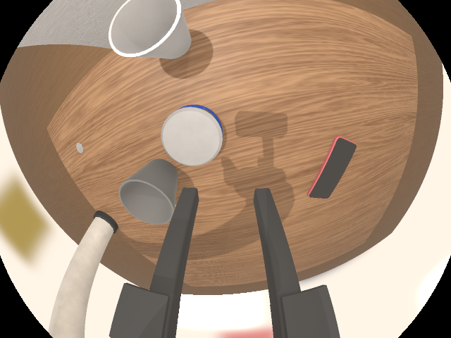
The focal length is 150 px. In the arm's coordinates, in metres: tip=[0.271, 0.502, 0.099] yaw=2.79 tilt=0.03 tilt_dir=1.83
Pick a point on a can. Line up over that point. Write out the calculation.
Can: pixel (192, 135)
Going straight down, the gripper lands at: (224, 136)
Offset right in the picture ~ -0.041 m
Offset up in the picture ~ 0.015 m
Picture right, in the arm's axes = (cos(yaw), sin(yaw)) = (cos(2.79), sin(2.79)) = (-0.939, 0.344)
Picture up, in the arm's axes = (-sin(yaw), cos(yaw)) = (-0.344, -0.939)
Move = offset right * picture right + offset up * picture up = -0.041 * (-0.939, 0.344) + 0.015 * (-0.344, -0.939) = (0.033, -0.028) m
New position = tip + move = (0.271, 0.502) + (0.033, -0.028) = (0.304, 0.474) m
Length of the move = sqrt(0.033**2 + (-0.028)**2) = 0.043 m
Lined up to begin with (within 0.02 m)? 0.043 >= 0.02, so no
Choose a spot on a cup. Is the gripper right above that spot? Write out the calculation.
Cup: pixel (148, 196)
Going straight down, the gripper lands at: (224, 136)
Offset right in the picture ~ -0.137 m
Offset up in the picture ~ -0.094 m
Picture right, in the arm's axes = (cos(yaw), sin(yaw)) = (cos(2.79), sin(2.79)) = (-0.939, 0.344)
Picture up, in the arm's axes = (-sin(yaw), cos(yaw)) = (-0.344, -0.939)
Move = offset right * picture right + offset up * picture up = -0.137 * (-0.939, 0.344) + (-0.094) * (-0.344, -0.939) = (0.161, 0.041) m
New position = tip + move = (0.271, 0.502) + (0.161, 0.041) = (0.432, 0.543) m
Length of the move = sqrt(0.161**2 + 0.041**2) = 0.166 m
Lined up (within 0.02 m)? 0.166 >= 0.02, so no
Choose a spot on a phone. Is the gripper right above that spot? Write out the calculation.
Phone: pixel (332, 167)
Going straight down, the gripper lands at: (224, 136)
Offset right in the picture ~ 0.215 m
Offset up in the picture ~ -0.050 m
Picture right, in the arm's axes = (cos(yaw), sin(yaw)) = (cos(2.79), sin(2.79)) = (-0.939, 0.344)
Picture up, in the arm's axes = (-sin(yaw), cos(yaw)) = (-0.344, -0.939)
Move = offset right * picture right + offset up * picture up = 0.215 * (-0.939, 0.344) + (-0.050) * (-0.344, -0.939) = (-0.185, 0.121) m
New position = tip + move = (0.271, 0.502) + (-0.185, 0.121) = (0.086, 0.623) m
Length of the move = sqrt((-0.185)**2 + 0.121**2) = 0.221 m
Lined up (within 0.02 m)? 0.221 >= 0.02, so no
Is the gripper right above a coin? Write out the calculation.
Coin: pixel (79, 147)
Going straight down, the gripper lands at: (224, 136)
Offset right in the picture ~ -0.321 m
Offset up in the picture ~ 0.001 m
Picture right, in the arm's axes = (cos(yaw), sin(yaw)) = (cos(2.79), sin(2.79)) = (-0.939, 0.344)
Picture up, in the arm's axes = (-sin(yaw), cos(yaw)) = (-0.344, -0.939)
Move = offset right * picture right + offset up * picture up = -0.321 * (-0.939, 0.344) + 0.001 * (-0.344, -0.939) = (0.301, -0.111) m
New position = tip + move = (0.271, 0.502) + (0.301, -0.111) = (0.572, 0.391) m
Length of the move = sqrt(0.301**2 + (-0.111)**2) = 0.321 m
Lined up (within 0.02 m)? 0.321 >= 0.02, so no
